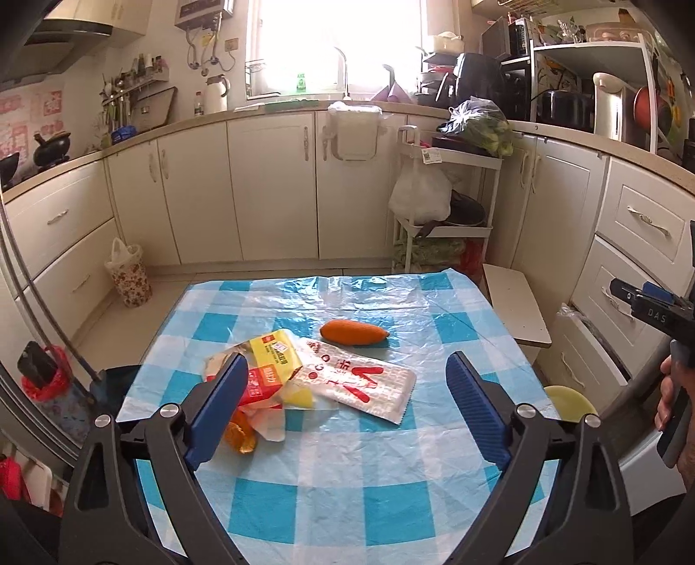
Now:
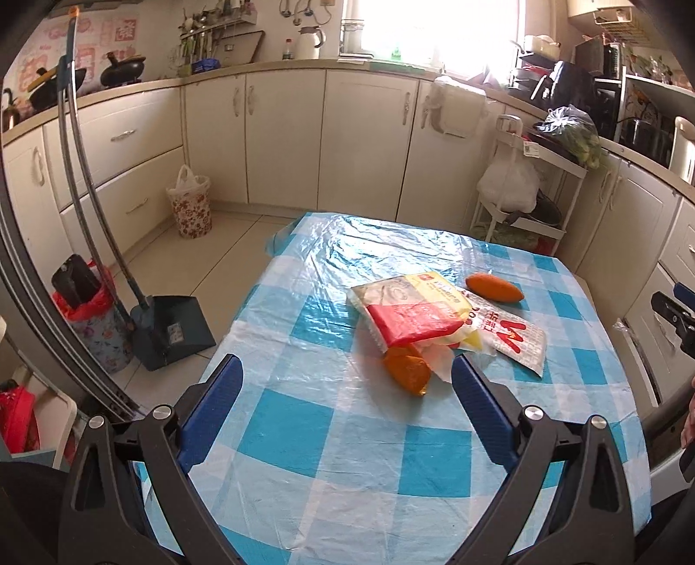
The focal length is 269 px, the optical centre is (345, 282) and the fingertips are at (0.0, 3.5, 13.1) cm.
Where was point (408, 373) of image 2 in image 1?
[229, 436]
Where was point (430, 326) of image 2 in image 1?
[248, 393]
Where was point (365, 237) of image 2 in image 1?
[232, 303]
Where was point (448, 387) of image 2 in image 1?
[277, 445]
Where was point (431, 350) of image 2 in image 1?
[260, 413]
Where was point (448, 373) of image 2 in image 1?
[278, 432]
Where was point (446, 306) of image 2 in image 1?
[271, 369]
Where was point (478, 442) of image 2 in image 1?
[303, 496]
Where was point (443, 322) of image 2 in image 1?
[261, 387]
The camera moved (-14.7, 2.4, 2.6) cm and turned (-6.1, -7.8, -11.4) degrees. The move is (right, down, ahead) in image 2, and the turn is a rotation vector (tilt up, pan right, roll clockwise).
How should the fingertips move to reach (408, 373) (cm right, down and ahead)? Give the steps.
Same point in image 1: (229, 436)
Lens distortion: too large to triangulate
Estimated depth ≈ 19.3 cm
Right of the camera ≈ 4.8 cm
Down from the camera ≈ 7.0 cm
From the fingertips = (right, down, depth) − fingertips = (4.8, 7.0, 19.3) − (0.0, 3.5, 13.1) = (4.8, 3.5, 6.2) cm
Would closing now pinch that exact spot? no
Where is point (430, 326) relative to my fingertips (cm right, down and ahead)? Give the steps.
Same point in image 1: (248, 393)
Lens distortion: too large to triangulate
Estimated depth ≈ 21.7 cm
Right of the camera ≈ 7.2 cm
Down from the camera ≈ 3.7 cm
From the fingertips = (right, down, depth) − fingertips = (7.2, 3.7, 21.7) − (0.0, 3.5, 13.1) = (7.2, 0.2, 8.6) cm
Would closing now pinch that exact spot? no
